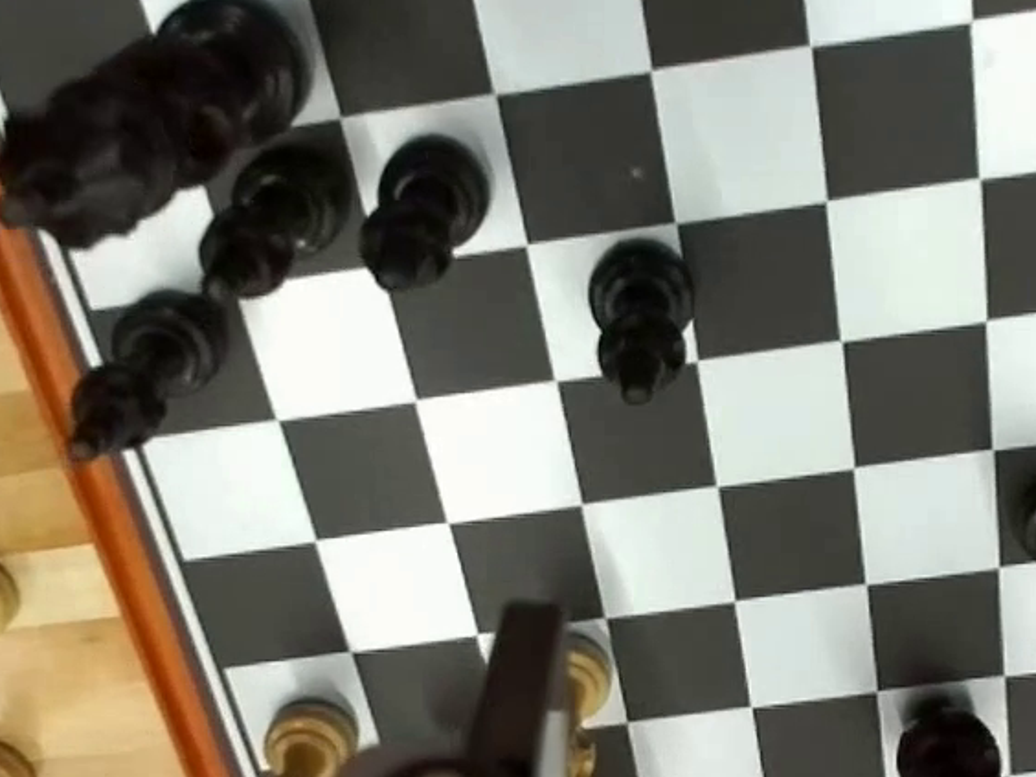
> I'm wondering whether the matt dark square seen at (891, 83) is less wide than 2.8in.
Yep.
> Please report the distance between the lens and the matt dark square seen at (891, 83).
Approximately 13.2in.
